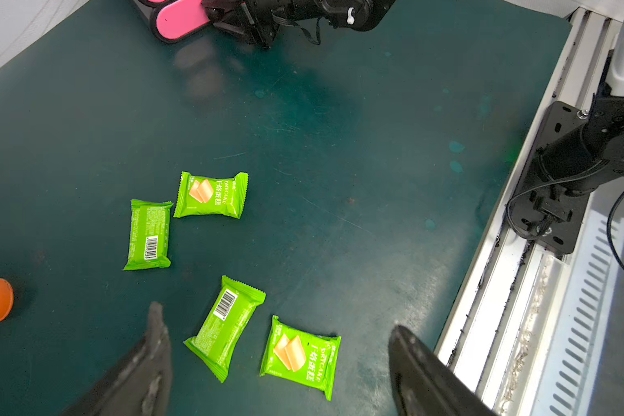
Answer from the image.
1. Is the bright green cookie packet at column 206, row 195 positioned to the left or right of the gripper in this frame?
left
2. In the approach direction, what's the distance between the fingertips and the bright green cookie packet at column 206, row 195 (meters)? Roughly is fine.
0.23
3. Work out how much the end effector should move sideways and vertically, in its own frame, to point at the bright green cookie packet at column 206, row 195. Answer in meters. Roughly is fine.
left by 0.09 / down by 0.07
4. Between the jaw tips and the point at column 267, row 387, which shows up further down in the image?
the point at column 267, row 387
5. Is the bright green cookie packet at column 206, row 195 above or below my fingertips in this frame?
above
